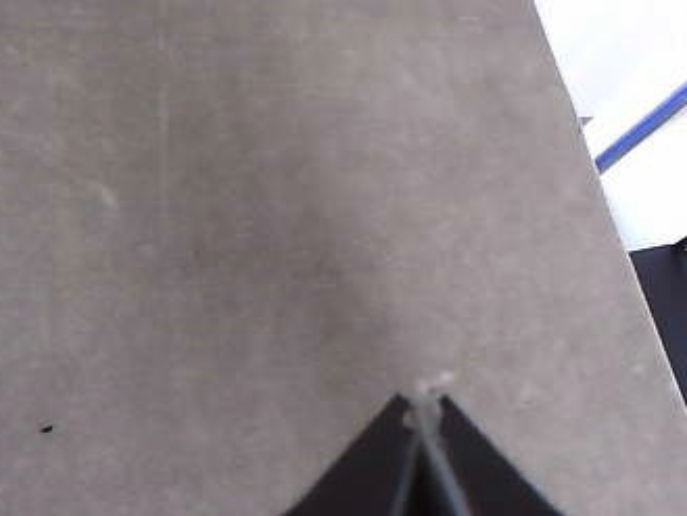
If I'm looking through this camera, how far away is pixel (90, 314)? 0.474 m.
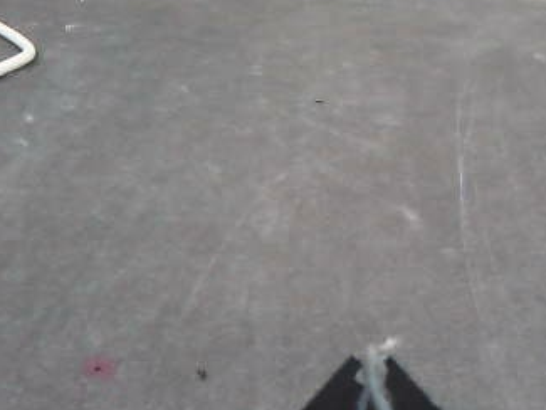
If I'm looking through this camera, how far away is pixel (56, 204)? 0.376 m.
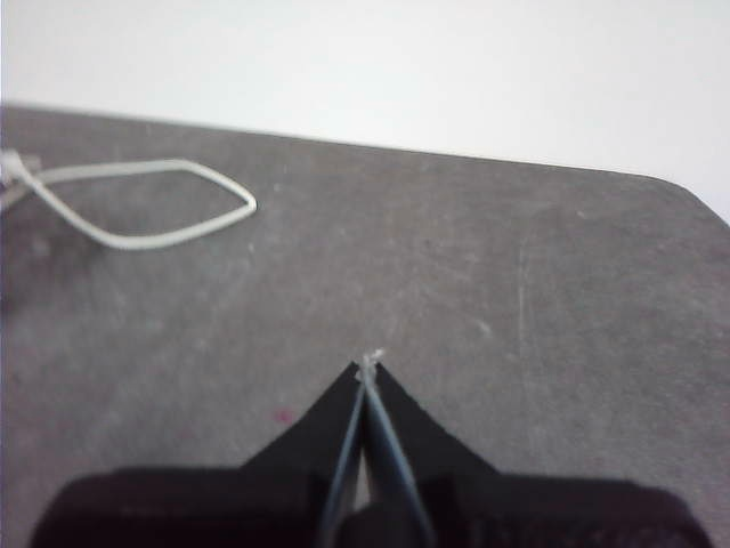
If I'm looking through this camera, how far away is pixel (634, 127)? 0.728 m.
